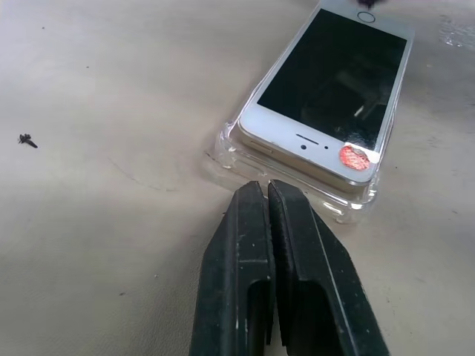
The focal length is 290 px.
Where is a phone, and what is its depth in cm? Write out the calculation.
Location: (320, 110)
Endpoints: (274, 65), (393, 113)
Span in pixels = √((393 - 274)² + (113 - 65)²) = 128 px
Physical span ≈ 5.5 cm
Depth = focal length × physical span / span in pixels = 290 × 5.5 / 128 = 12.5 cm
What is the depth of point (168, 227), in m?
0.09
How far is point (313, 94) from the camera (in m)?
0.12
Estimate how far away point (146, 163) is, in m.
0.10
